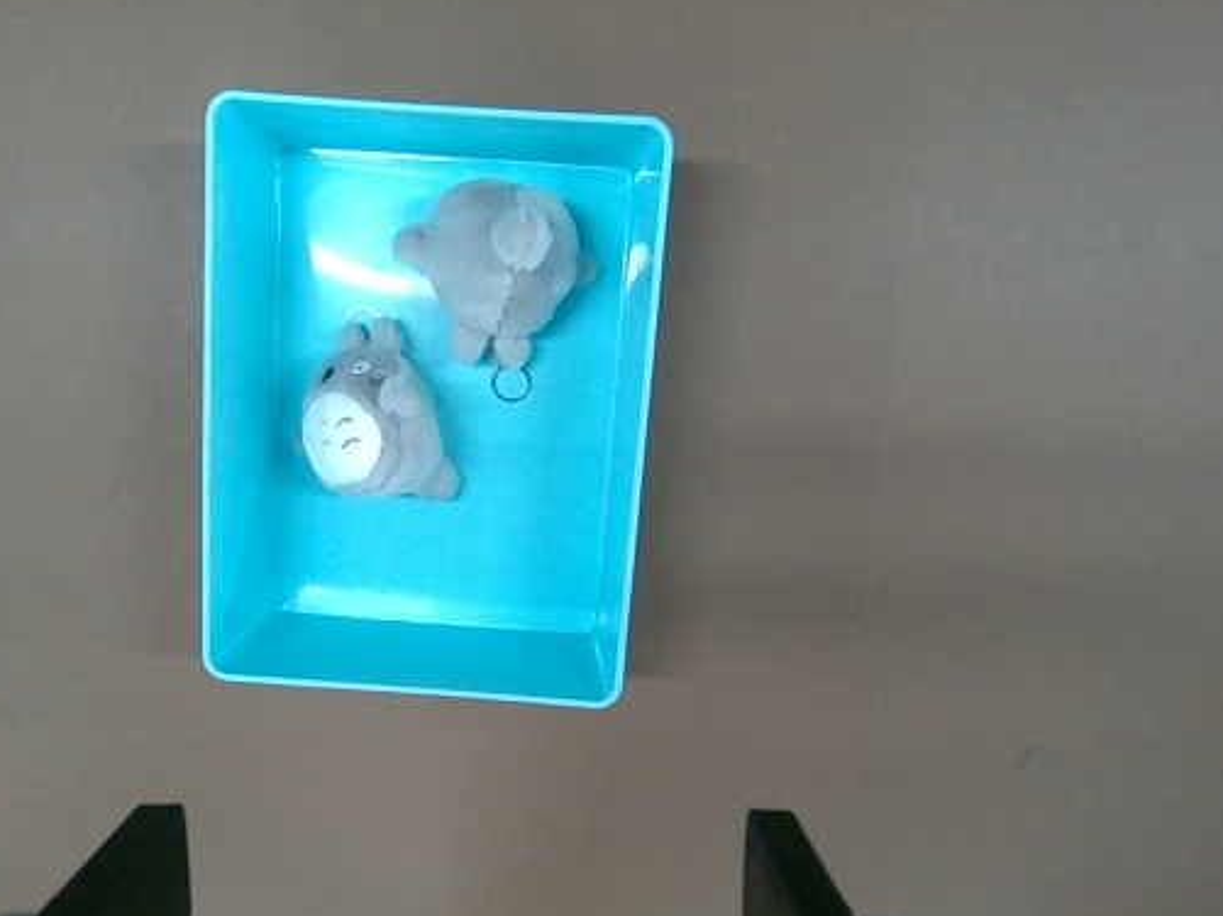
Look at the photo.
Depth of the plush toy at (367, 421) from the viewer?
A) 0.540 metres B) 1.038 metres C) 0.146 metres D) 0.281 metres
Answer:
A
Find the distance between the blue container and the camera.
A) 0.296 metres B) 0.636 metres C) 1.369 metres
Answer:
B
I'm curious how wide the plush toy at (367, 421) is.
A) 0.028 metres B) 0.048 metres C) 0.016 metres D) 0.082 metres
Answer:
D
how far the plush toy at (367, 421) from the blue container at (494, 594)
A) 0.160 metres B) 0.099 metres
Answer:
A
